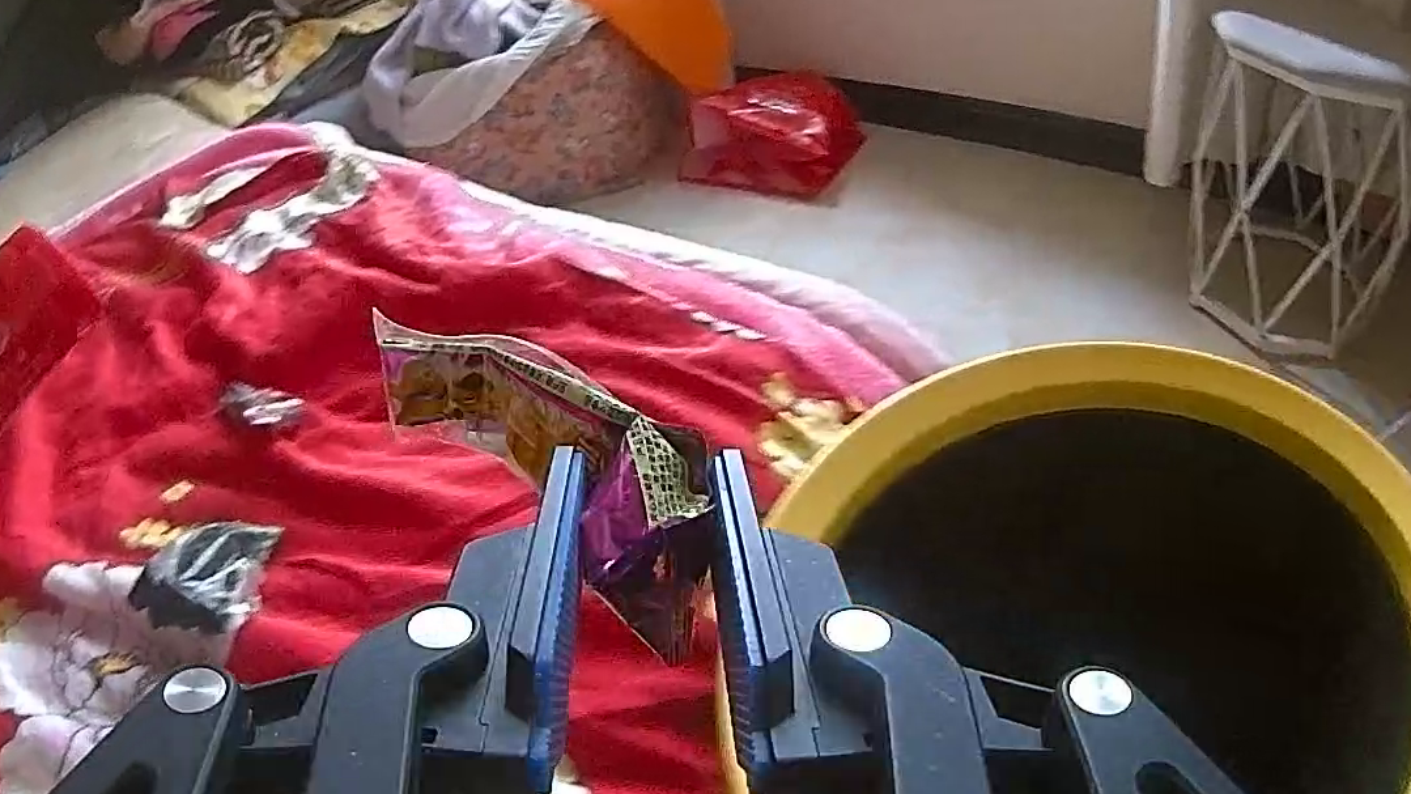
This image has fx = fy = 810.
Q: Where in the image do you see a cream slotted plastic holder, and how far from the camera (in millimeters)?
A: I can't tell, because I don't see any cream slotted plastic holder.
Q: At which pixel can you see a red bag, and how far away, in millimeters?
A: 769,132, 1509 millimetres
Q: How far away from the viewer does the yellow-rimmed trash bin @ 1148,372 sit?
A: 279 millimetres
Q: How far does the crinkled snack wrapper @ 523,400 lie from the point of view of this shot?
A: 136 millimetres
